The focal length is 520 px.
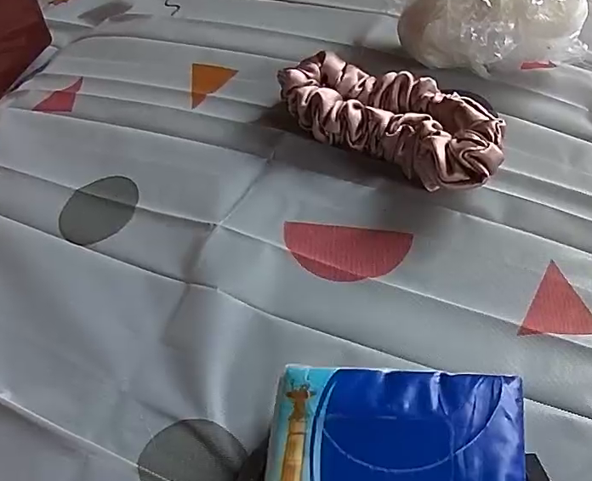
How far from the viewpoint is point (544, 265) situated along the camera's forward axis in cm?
14.2

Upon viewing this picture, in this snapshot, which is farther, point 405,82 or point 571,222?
point 405,82

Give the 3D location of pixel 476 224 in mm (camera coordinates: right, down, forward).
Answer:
(55, -6, 153)

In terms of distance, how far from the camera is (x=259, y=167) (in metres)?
0.177

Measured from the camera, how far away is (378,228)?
6.13 inches

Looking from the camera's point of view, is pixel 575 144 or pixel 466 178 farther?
pixel 575 144

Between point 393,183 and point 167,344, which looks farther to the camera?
point 393,183

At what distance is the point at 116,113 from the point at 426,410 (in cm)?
17.7

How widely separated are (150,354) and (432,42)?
0.150 metres

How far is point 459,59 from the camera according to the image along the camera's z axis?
0.623ft

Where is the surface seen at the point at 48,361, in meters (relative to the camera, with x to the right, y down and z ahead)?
(-0.074, 0.032, 0.139)

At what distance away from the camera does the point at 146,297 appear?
0.487 feet

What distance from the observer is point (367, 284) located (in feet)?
0.471

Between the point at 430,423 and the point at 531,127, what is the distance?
0.133m

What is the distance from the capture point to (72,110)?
0.710 ft

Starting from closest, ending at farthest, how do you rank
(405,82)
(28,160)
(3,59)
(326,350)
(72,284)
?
(326,350) → (72,284) → (405,82) → (28,160) → (3,59)

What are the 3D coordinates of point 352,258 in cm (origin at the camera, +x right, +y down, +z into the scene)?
(1.6, 0.5, 15.0)

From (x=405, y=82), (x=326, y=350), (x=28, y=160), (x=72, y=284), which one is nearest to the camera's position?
(x=326, y=350)

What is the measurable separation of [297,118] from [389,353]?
3.63 inches

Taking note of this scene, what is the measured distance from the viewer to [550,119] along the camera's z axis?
0.183 m

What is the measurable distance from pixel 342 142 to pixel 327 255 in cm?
4.5

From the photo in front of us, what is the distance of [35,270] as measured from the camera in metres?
0.161

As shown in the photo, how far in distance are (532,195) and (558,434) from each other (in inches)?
3.19
